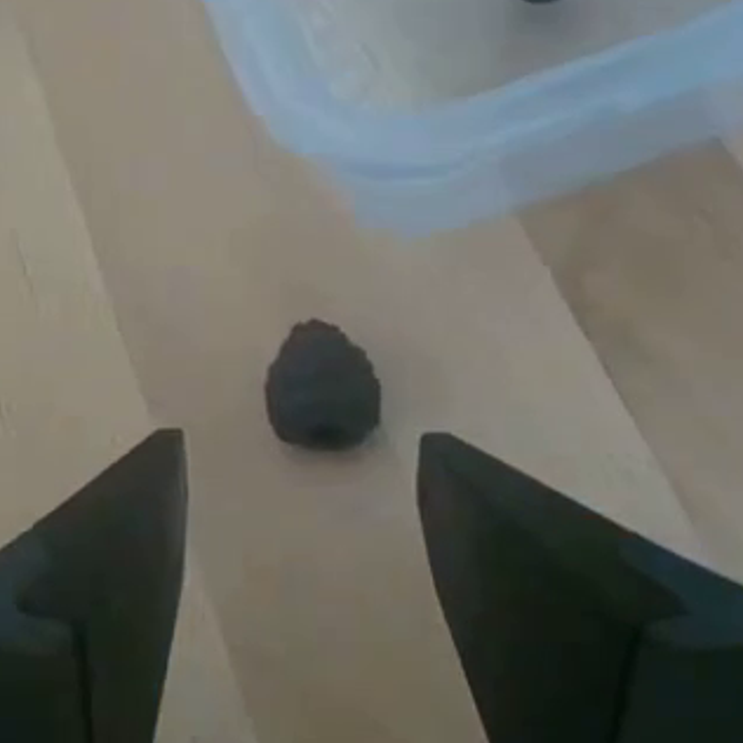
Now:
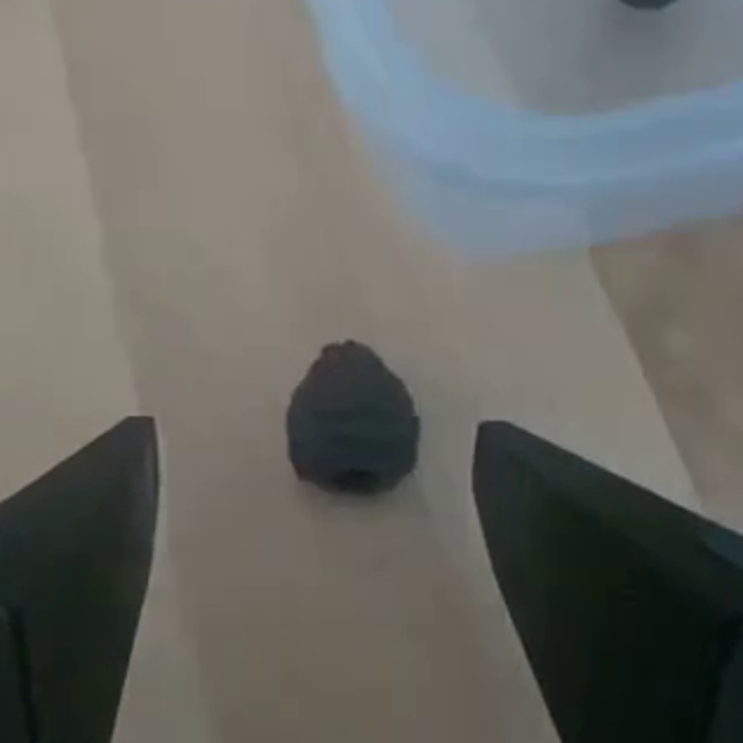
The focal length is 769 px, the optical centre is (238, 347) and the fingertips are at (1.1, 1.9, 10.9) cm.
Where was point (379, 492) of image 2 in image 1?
[349, 446]
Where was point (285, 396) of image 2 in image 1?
[262, 372]
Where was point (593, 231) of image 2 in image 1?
[516, 199]
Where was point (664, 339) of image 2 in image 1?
[589, 284]
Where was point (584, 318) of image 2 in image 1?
[516, 275]
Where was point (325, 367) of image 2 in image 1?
[295, 345]
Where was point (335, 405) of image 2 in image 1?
[305, 376]
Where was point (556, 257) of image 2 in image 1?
[485, 225]
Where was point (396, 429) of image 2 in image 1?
[359, 392]
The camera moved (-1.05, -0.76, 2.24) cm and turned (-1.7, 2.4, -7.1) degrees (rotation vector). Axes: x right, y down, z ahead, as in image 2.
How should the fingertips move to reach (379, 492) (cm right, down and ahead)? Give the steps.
Same point in image 1: (349, 446)
Lens distortion: small
Without the rotation = (349, 446) rotated by (1.7, -2.4, 7.1) degrees = (304, 433)
Disparity in x = 304 − 379 = -75 px
Pixels from centre = 304 − 238 = 66 px
Depth = (focal length × move right − pixels from centre × move ahead) ÷ disparity = (769 × (-1.05) − 66 × 2.24) ÷ (-75) = (-807.45 − 147.84) ÷ (-75) = -955.29 ÷ (-75) = 12.7 cm
Right of the camera = (x − centre x) × depth ÷ focal length = (379 − 238) × 12.7 ÷ 769 = 2.3 cm
Down from the camera = (y − centre y) × depth ÷ focal length = (492 − 347) × 12.7 ÷ 769 = 2.4 cm
From the fingertips = (right, down, depth) − fingertips = (2.3, 2.4, 12.7) − (1.1, 1.9, 10.9) = (1.2, 0.5, 1.8) cm
Between the fingers? maybe
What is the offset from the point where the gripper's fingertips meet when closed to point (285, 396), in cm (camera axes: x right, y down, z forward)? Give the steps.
Same point in image 1: (262, 372)
Lens distortion: small
Without the rotation = (262, 372) rotated by (1.7, -2.4, 7.1) degrees = (228, 350)
Disparity in x = 228 − 285 = -57 px
Pixels from centre = 228 − 238 = -10 px
Depth = (focal length × move right − pixels from centre × move ahead) ÷ disparity = (769 × (-1.05) − (-10) × 2.24) ÷ (-57) = (-807.45 − (-22.4)) ÷ (-57) = -785.05 ÷ (-57) = 13.8 cm
Right of the camera = (x − centre x) × depth ÷ focal length = (285 − 238) × 13.8 ÷ 769 = 0.8 cm
Down from the camera = (y − centre y) × depth ÷ focal length = (396 − 347) × 13.8 ÷ 769 = 0.9 cm
From the fingertips = (right, down, depth) − fingertips = (0.8, 0.9, 13.8) − (1.1, 1.9, 10.9) = (-0.3, -1.0, 2.9) cm
Between the fingers? no
